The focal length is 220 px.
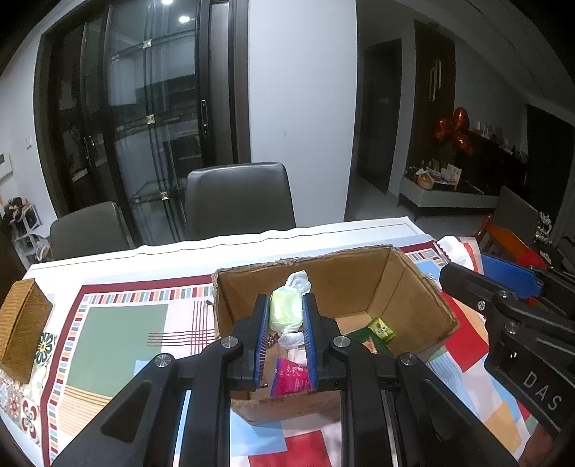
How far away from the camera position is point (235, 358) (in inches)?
2.89

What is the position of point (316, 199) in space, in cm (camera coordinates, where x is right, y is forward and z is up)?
(19.5, 133.1, 27.5)

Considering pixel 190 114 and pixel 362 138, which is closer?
pixel 190 114

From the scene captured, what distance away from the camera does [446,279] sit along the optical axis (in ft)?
0.323

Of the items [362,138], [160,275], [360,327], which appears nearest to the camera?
[360,327]

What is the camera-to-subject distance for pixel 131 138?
98.0 centimetres

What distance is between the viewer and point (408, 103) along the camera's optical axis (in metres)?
1.741

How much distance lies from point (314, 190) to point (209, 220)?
74.4cm

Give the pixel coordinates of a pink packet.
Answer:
(293, 377)

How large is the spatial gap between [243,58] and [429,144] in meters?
2.134

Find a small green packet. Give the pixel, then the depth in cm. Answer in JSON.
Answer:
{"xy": [381, 329], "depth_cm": 28.5}

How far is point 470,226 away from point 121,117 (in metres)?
3.456

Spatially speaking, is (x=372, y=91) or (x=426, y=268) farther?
(x=372, y=91)

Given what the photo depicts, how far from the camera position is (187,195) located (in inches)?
28.06

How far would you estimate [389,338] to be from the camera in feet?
0.921

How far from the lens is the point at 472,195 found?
6.355ft

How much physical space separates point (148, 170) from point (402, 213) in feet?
7.853

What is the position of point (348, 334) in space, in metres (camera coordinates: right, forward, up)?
(0.093, 0.296, -0.133)

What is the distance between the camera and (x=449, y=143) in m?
1.810

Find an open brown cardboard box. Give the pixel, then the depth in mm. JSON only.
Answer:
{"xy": [413, 287], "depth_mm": 238}
